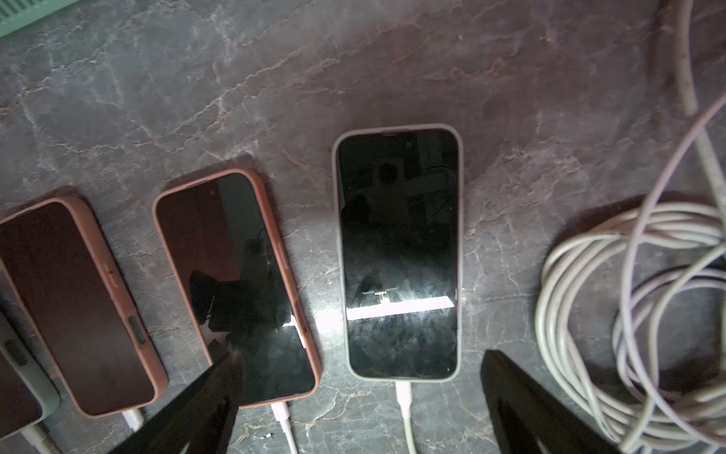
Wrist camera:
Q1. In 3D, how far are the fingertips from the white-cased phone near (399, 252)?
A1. 72 mm

